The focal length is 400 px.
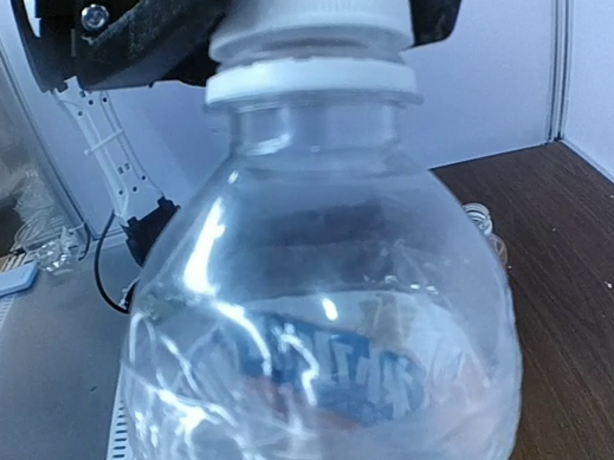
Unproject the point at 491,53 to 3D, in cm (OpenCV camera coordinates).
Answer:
(33.4, -32.8, 63.6)

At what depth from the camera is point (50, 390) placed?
0.473m

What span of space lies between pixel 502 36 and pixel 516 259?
42.4 centimetres

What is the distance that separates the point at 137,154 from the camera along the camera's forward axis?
68.8 cm

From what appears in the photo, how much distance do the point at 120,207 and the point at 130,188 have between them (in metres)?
0.028

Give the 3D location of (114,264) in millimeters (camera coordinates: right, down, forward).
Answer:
(-352, 61, 674)

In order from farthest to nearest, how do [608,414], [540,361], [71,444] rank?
1. [71,444]
2. [540,361]
3. [608,414]

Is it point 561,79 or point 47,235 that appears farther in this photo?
point 47,235

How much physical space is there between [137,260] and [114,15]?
1.570 feet

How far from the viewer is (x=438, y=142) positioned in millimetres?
732

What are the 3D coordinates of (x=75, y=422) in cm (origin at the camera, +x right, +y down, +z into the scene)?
(-30.8, 24.8, 42.5)

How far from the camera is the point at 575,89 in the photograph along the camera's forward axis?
63.6 centimetres

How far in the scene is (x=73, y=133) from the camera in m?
0.631

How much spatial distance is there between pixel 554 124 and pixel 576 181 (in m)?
0.203

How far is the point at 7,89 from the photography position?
54.3 cm

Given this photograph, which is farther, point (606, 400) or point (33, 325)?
point (33, 325)

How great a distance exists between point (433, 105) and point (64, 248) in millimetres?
778

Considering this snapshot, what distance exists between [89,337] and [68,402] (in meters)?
0.116

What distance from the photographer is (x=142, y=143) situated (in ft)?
2.226

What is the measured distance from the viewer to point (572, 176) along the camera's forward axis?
0.597m

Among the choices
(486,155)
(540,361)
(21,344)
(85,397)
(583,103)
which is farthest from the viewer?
(486,155)

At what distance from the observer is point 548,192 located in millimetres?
580

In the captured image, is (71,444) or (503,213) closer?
(71,444)
